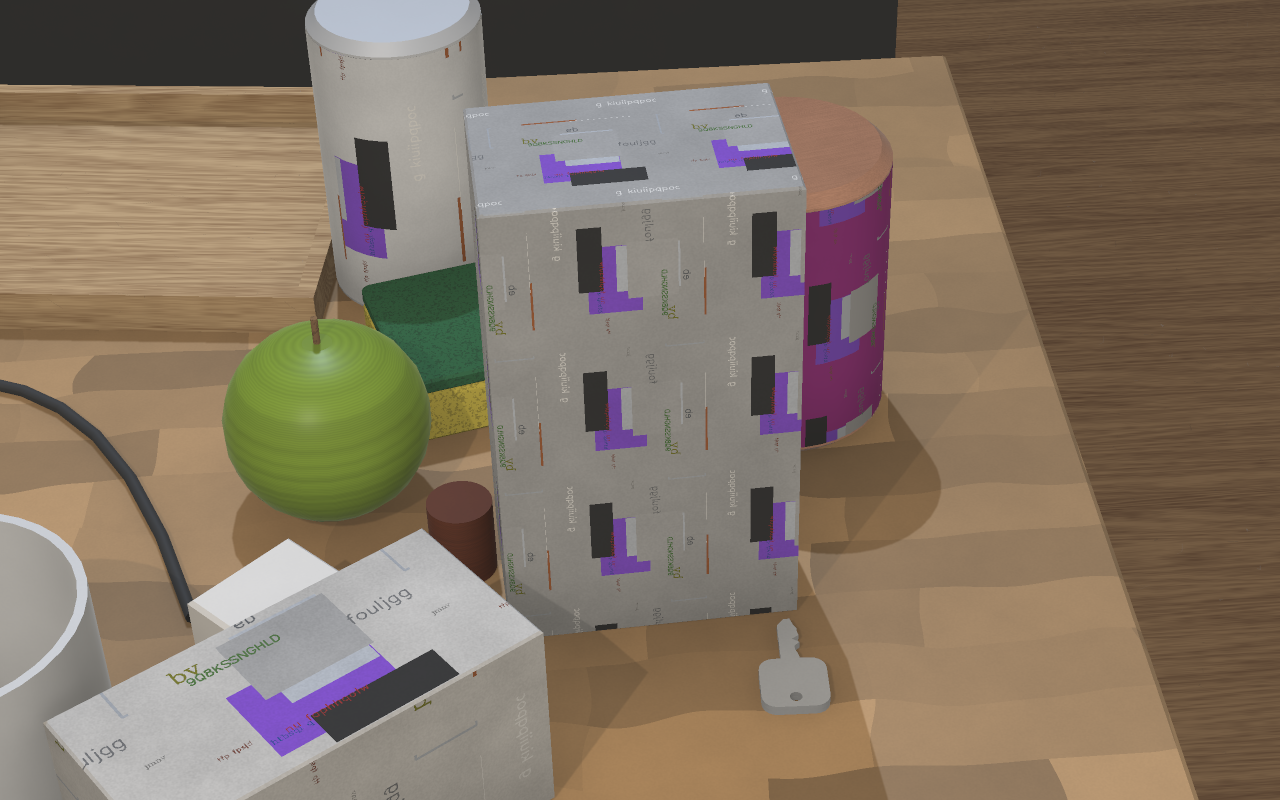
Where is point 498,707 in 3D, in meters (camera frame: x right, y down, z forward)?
(-0.041, 0.089, 0.657)

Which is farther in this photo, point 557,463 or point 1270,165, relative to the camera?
point 1270,165

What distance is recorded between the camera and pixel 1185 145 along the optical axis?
2.792m

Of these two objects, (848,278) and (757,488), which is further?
(848,278)

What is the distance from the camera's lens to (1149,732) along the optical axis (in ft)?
2.336

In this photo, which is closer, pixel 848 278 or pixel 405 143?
pixel 848 278

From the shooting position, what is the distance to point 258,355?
0.780 meters

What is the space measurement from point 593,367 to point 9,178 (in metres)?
0.406

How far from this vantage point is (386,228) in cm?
87.4

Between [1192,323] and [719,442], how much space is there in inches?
73.76

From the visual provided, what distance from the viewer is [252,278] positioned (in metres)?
0.923

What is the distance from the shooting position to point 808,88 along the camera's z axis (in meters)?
1.042

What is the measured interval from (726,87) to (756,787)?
0.216m

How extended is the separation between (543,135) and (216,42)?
61.8cm

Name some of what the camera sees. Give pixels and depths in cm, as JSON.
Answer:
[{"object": "can", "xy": [396, 132], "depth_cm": 84.8}, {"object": "key", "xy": [793, 678], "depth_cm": 73.0}]

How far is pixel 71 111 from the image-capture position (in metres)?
1.026

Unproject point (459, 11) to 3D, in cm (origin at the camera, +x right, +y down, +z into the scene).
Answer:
(-6.7, -14.5, 84.8)

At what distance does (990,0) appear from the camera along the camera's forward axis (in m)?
3.108
